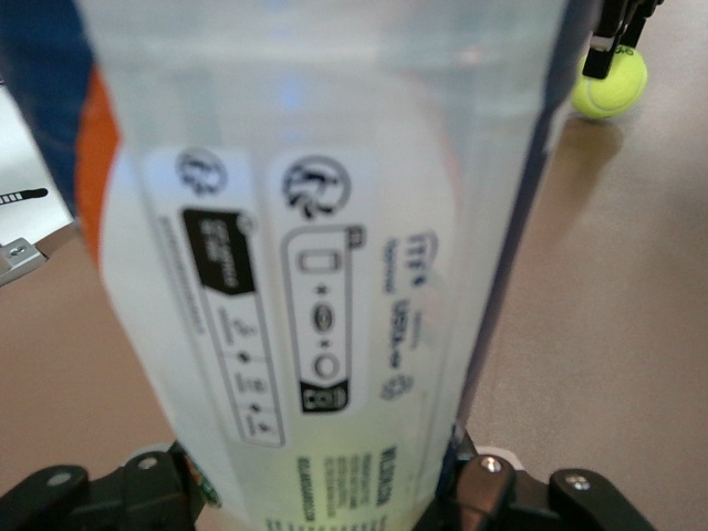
To center the yellow-green tennis ball on the tool axis, the gripper moves 0.24 m to the right and 0.20 m up.
Projected onto the approach axis, the distance from the fingertips to the yellow-green tennis ball comes to 0.26 m.
